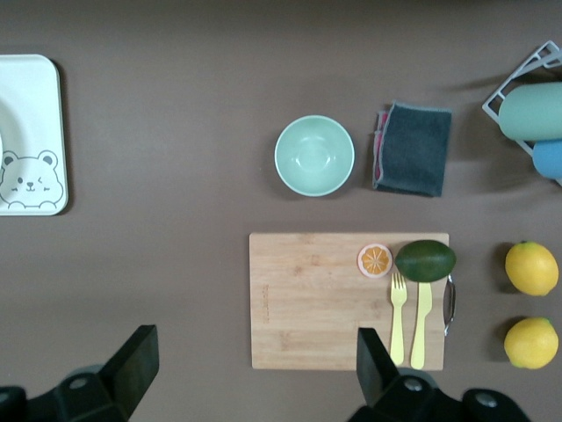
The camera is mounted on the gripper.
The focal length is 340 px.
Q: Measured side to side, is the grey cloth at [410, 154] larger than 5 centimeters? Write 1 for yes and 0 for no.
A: 1
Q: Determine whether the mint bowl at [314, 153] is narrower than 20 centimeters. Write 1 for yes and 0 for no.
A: 1
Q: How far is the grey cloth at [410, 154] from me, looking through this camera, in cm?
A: approx. 53.6 centimeters
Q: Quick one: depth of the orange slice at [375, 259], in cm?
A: approx. 55.7 centimeters
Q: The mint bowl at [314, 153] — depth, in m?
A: approx. 0.549 meters
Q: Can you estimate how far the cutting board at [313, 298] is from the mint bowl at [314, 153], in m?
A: approx. 0.241 meters
